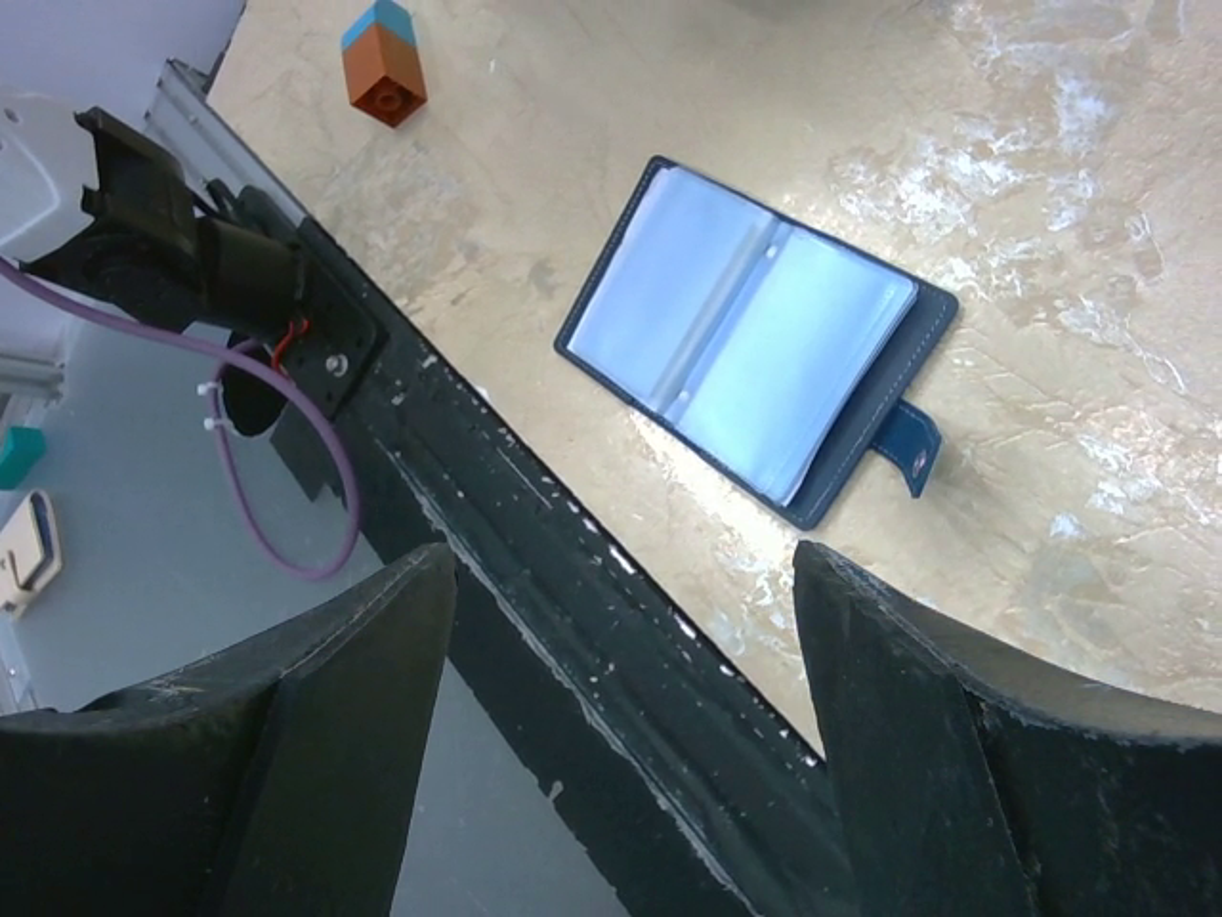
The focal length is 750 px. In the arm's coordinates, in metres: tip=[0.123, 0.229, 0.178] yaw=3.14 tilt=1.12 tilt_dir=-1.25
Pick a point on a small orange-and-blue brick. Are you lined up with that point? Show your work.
Small orange-and-blue brick: pixel (384, 71)
Going straight down, the gripper lands at: (860, 570)
Error right in the picture ~ -0.238 m
Error up in the picture ~ 0.277 m
Picture right, in the arm's axes = (cos(yaw), sin(yaw)) = (cos(3.14), sin(3.14)) = (-1.000, 0.002)
Picture up, in the arm's axes = (-sin(yaw), cos(yaw)) = (-0.002, -1.000)
Move = error right * picture right + error up * picture up = -0.238 * (-1.000, 0.002) + 0.277 * (-0.002, -1.000) = (0.237, -0.277) m
Target = tip + move = (0.123, 0.229) + (0.237, -0.277) = (0.360, -0.048) m
Length of the move = sqrt(0.237**2 + (-0.277)**2) = 0.365 m
Lined up (within 0.02 m)? 0.365 >= 0.02, so no
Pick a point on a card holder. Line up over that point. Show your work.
Card holder: pixel (659, 367)
Going straight down, the gripper lands at: (860, 570)
Error right in the picture ~ -0.080 m
Error up in the picture ~ 0.088 m
Picture right, in the arm's axes = (cos(yaw), sin(yaw)) = (cos(3.14), sin(3.14)) = (-1.000, 0.002)
Picture up, in the arm's axes = (-sin(yaw), cos(yaw)) = (-0.002, -1.000)
Move = error right * picture right + error up * picture up = -0.080 * (-1.000, 0.002) + 0.088 * (-0.002, -1.000) = (0.080, -0.088) m
Target = tip + move = (0.123, 0.229) + (0.080, -0.088) = (0.203, 0.141) m
Length of the move = sqrt(0.080**2 + (-0.088)**2) = 0.119 m
Lined up before moving (within 0.02 m)? 0.119 >= 0.02, so no
